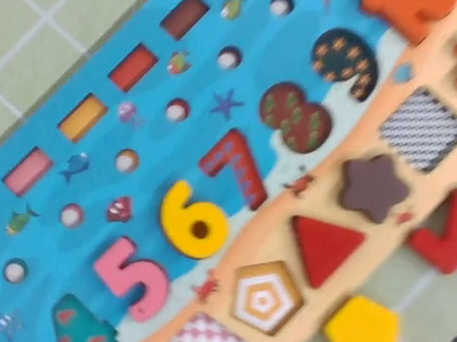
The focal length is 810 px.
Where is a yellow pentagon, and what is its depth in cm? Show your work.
Position in the image: (360, 331)
Edge pixels: (322, 331), (398, 331)
Span in pixels = 398 - 322 = 76 px
Actual span ≈ 3.7 cm
Depth = focal length × actual span / span in pixels = 810 × 3.7 / 76 = 39.4 cm
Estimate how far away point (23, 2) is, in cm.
46.6
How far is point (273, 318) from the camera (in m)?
0.415
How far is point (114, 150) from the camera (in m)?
0.440
